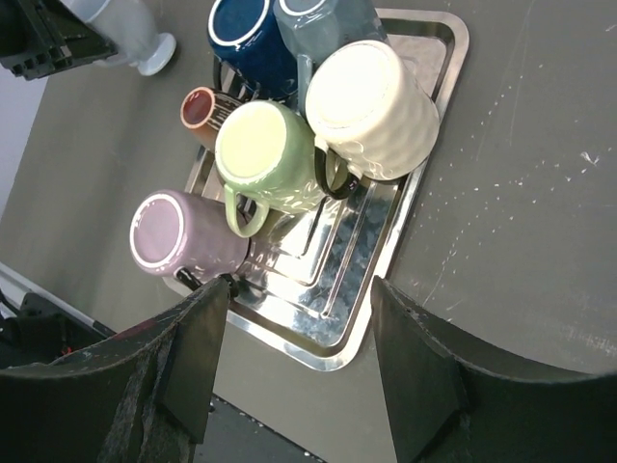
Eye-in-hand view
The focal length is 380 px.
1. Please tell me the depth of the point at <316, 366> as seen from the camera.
0.346 m
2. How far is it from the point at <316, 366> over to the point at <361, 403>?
0.050 m
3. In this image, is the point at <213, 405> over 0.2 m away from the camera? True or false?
True
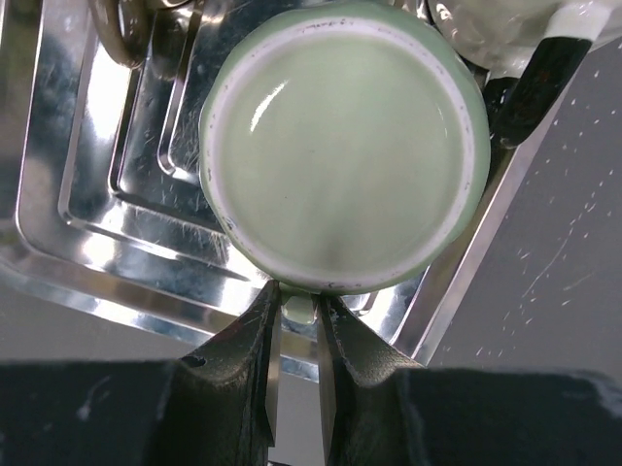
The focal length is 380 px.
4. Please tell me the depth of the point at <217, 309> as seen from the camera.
0.216 m
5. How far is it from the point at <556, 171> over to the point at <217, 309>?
0.195 m
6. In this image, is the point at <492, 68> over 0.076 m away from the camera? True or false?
True
